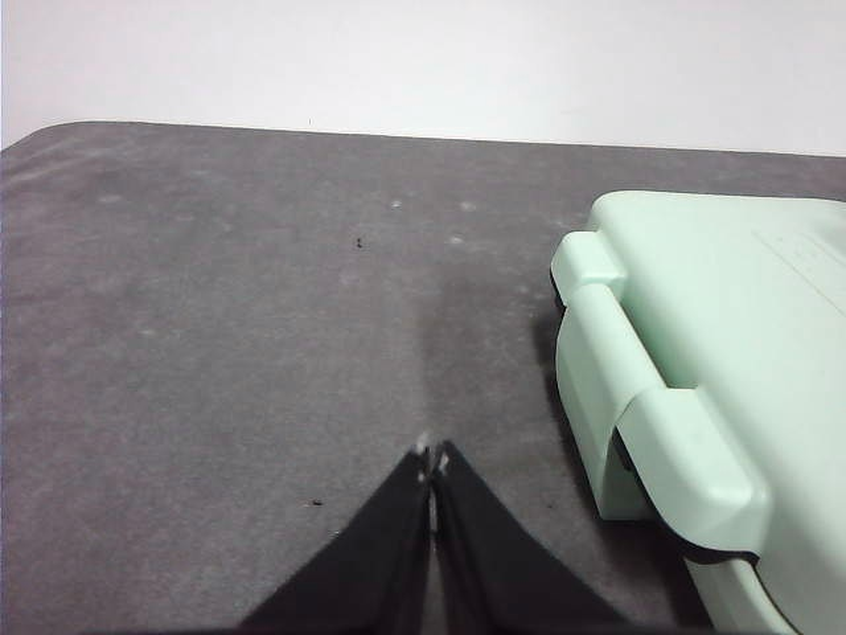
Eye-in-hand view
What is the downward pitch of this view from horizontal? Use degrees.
34

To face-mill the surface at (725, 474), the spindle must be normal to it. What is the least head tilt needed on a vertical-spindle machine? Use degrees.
9

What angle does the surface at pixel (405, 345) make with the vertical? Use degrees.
90

